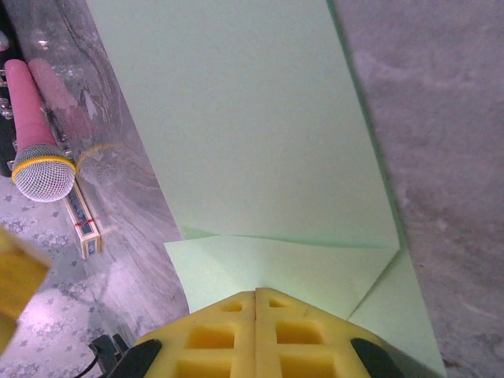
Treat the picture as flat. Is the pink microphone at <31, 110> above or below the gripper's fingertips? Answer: above
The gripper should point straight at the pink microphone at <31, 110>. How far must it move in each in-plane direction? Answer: left by 23.1 centimetres and up by 1.1 centimetres
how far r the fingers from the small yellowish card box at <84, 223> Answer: 28.6 centimetres
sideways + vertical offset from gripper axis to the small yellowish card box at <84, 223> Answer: left by 17.6 centimetres and down by 9.6 centimetres
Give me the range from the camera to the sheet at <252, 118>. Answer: 7.3 centimetres
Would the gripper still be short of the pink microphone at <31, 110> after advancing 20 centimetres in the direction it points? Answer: yes
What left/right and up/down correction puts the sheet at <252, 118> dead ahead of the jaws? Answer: left by 0.1 centimetres and up by 5.6 centimetres
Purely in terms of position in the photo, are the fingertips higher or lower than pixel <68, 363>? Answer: higher
